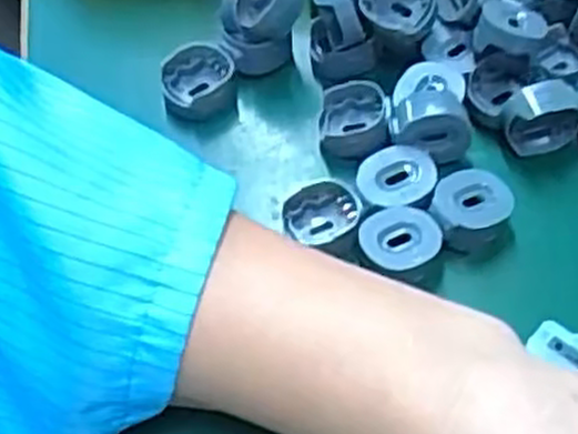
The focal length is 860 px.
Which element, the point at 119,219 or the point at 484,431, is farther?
the point at 119,219

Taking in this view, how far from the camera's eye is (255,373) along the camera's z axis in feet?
0.696

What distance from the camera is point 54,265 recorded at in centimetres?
22.3

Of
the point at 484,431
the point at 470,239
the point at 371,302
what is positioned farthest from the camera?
the point at 470,239

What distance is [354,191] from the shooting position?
0.304 meters

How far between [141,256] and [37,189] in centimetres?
3.1

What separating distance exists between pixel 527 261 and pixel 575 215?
0.089 ft

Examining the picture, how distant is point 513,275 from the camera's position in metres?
0.304

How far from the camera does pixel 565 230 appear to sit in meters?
0.313

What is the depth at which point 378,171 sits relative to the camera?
0.307 m

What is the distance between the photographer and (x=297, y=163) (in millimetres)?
328

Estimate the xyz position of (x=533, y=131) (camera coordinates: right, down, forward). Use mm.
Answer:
(93, -33, 325)

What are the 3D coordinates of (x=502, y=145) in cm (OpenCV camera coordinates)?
(8.2, -2.7, 32.7)

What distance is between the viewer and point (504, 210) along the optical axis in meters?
0.292

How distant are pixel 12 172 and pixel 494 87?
0.188 m

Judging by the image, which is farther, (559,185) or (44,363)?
(559,185)

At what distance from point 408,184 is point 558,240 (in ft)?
0.201

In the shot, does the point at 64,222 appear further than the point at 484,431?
Yes

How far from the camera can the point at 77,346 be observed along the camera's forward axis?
0.226 metres

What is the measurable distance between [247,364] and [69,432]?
0.206 ft

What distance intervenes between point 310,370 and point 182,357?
0.123ft

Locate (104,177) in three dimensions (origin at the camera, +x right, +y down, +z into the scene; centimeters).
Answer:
(-4.9, -1.0, 23.7)

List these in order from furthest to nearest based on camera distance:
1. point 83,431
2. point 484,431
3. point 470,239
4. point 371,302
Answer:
1. point 470,239
2. point 83,431
3. point 371,302
4. point 484,431
